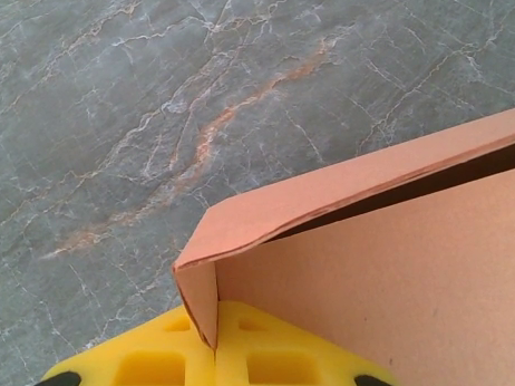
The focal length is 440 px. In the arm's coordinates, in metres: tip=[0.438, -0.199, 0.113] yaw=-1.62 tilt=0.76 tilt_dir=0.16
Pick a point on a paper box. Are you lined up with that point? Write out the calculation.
Paper box: at (420, 252)
Where the gripper would land if lowered vertically: (266, 310)
Gap right in the image ~ 0.046 m
Gap up in the image ~ 0.015 m
Image right, in the arm's axes = (cos(yaw), sin(yaw)) = (cos(-1.62), sin(-1.62)) = (-0.049, -0.999)
Image up, in the arm's axes = (-sin(yaw), cos(yaw)) = (0.999, -0.049)
Move = gap right * image right + gap up * image up = 0.046 * (-0.049, -0.999) + 0.015 * (0.999, -0.049) = (0.013, -0.047) m
New position = tip + move = (0.438, -0.199) + (0.013, -0.047) = (0.451, -0.246) m
Distance to move = sqrt(0.013**2 + (-0.047)**2) = 0.049 m
Lined up (within 0.02 m)? 0.049 >= 0.02, so no
